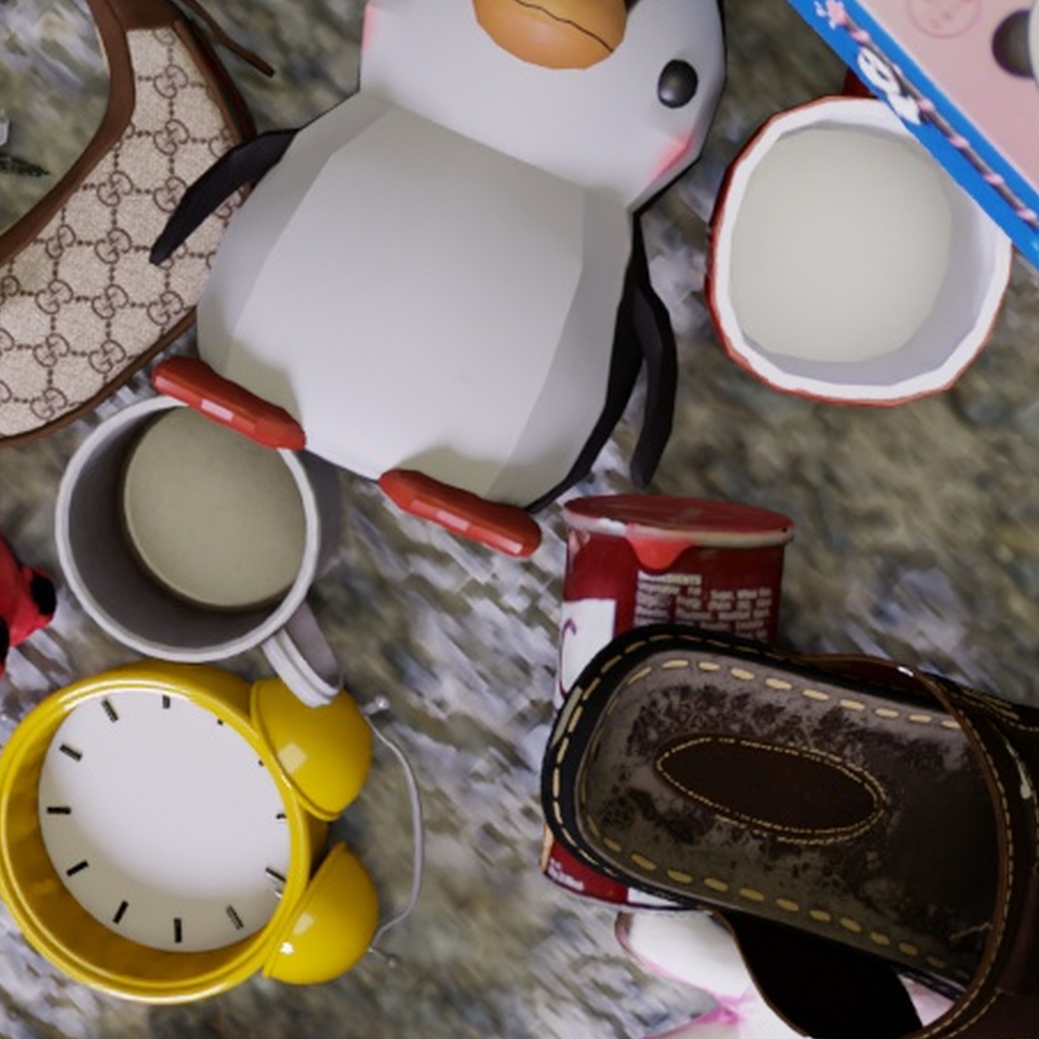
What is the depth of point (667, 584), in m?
0.63
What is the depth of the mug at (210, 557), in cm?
68.3
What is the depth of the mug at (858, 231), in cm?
61.5
